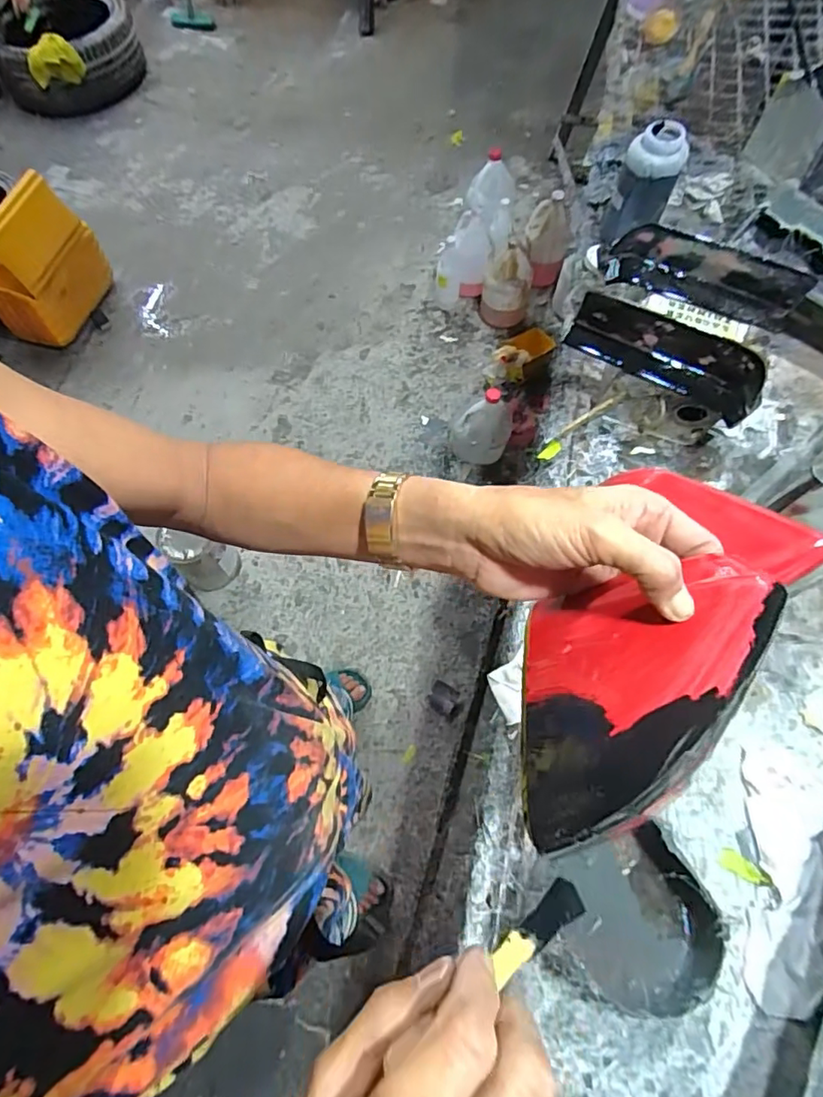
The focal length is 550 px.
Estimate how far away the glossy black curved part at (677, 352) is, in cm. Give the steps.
Opposite edges: (578, 310), (760, 398)
True size: about 27.8 cm
Size in the image = sqrt((760 - 578)^2 + (398 - 310)^2) = 202 px
Distance from the camera = focal length * true size / size in the image = 550 * 27.8 / 202 = 75.7 cm
